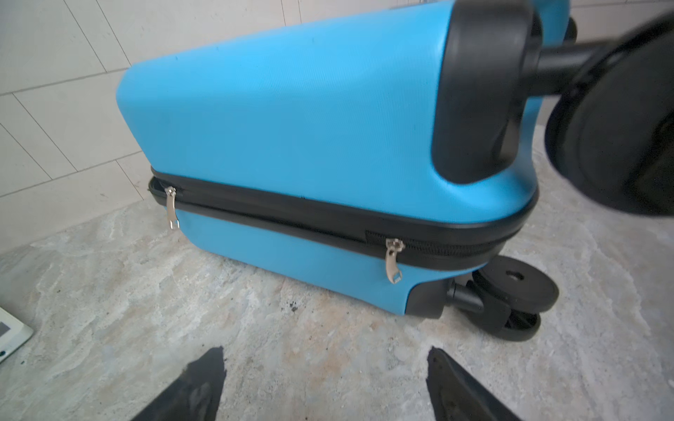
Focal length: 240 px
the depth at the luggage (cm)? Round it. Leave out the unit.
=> 14
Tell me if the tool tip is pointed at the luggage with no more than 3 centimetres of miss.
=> no
